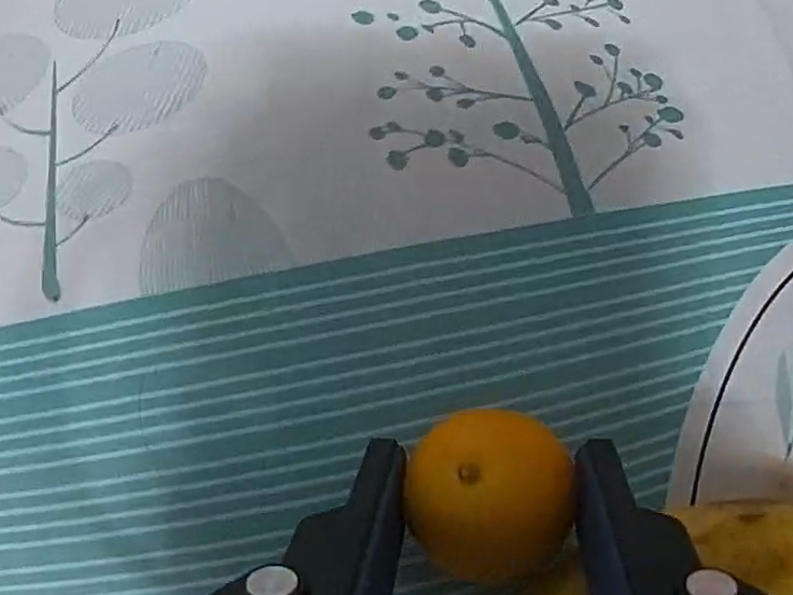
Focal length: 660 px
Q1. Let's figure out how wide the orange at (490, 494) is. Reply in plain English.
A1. The real width of the orange at (490, 494) is roughly 29 millimetres.

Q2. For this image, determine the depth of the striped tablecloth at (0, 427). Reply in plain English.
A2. From the viewpoint of this photo, the striped tablecloth at (0, 427) is 117 millimetres away.

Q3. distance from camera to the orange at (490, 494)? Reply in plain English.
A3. The orange at (490, 494) is at a depth of 103 millimetres.

